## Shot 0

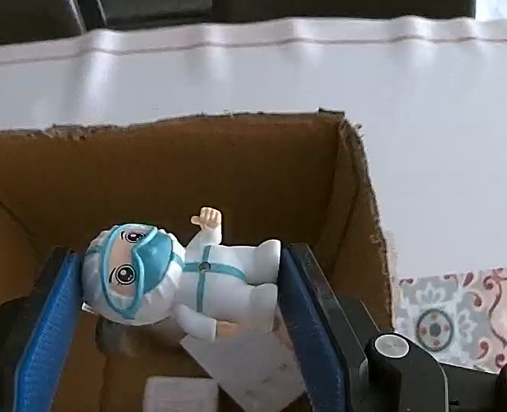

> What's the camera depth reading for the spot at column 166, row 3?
1.650 metres.
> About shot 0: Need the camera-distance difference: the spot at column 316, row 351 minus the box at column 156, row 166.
-0.171 metres.
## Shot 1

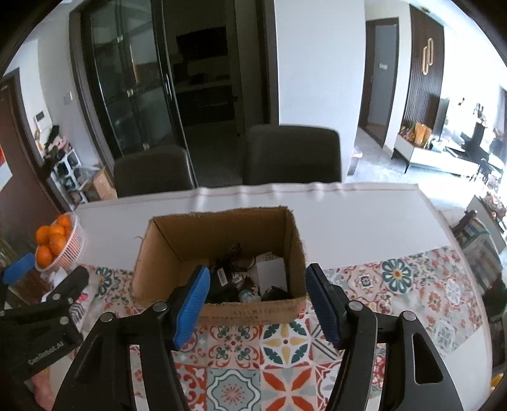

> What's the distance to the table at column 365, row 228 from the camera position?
0.456 metres.
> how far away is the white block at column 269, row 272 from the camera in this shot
0.328 metres.
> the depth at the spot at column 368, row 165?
2.048 metres.
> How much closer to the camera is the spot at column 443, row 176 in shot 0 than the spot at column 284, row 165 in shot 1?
0.331 metres.
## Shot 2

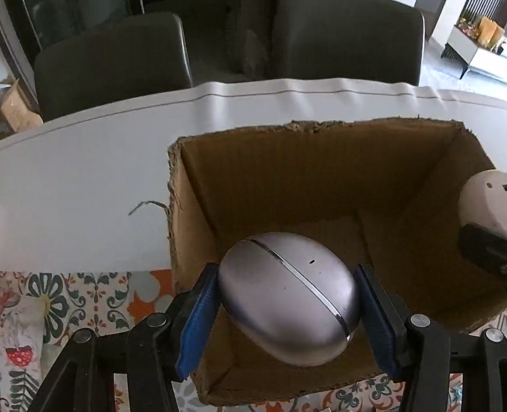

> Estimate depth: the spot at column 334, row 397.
0.209 metres.
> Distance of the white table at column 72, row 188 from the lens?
0.333 metres.
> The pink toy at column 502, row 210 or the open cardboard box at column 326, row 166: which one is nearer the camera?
The pink toy.
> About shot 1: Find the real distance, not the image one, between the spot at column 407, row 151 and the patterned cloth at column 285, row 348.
2.558 metres.
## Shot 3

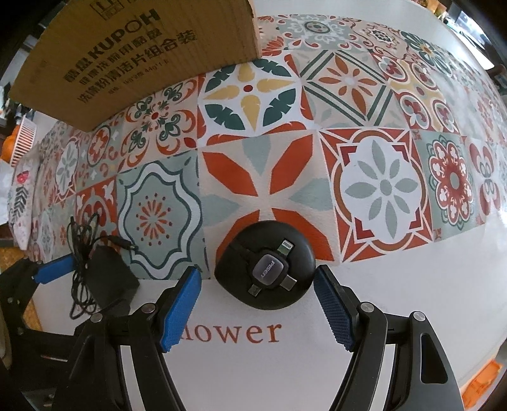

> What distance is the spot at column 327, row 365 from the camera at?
0.120 metres.
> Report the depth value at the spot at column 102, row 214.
0.156 metres.
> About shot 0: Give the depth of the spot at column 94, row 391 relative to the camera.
0.306 metres.
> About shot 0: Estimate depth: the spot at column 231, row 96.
0.448 metres.
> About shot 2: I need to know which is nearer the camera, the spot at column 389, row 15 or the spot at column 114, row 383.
The spot at column 114, row 383.
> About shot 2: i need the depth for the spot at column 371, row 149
0.187 metres.
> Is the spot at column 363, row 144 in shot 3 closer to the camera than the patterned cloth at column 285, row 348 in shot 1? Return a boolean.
True
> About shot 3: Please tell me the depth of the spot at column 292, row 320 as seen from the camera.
0.127 metres.
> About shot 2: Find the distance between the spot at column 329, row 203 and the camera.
0.255 metres.
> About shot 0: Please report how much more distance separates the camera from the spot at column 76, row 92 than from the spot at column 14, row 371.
0.392 metres.
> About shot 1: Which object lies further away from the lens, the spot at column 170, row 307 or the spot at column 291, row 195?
The spot at column 291, row 195.
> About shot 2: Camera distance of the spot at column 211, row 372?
0.124 metres.
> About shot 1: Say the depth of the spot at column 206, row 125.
3.073 metres.
